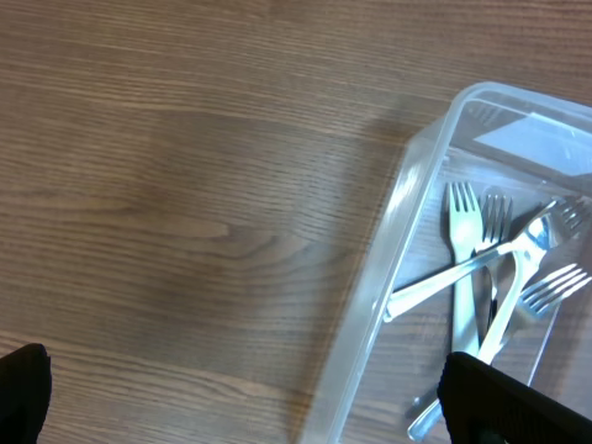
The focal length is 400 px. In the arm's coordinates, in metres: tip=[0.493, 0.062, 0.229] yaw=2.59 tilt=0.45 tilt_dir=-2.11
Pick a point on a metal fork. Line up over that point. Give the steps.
Metal fork: at (544, 295)
Going straight down, the gripper lands at: (249, 263)
Error right in the picture ≈ 0.241 m
Error up in the picture ≈ -0.022 m
Picture right, in the arm's axes = (cos(yaw), sin(yaw)) = (cos(2.59), sin(2.59)) = (-0.852, 0.524)
Picture up, in the arm's axes = (-sin(yaw), cos(yaw)) = (-0.524, -0.852)
Move = error right × picture right + error up × picture up = 0.241 × (-0.852, 0.524) + (-0.022) × (-0.524, -0.852) = (-0.194, 0.145) m
New position = tip + move = (0.493, 0.062) + (-0.194, 0.145) = (0.299, 0.207) m
Distance to move = √((-0.194)² + 0.145²) = 0.242 m
Lined up already (within 0.02 m)? 0.242 ≥ 0.02, so no
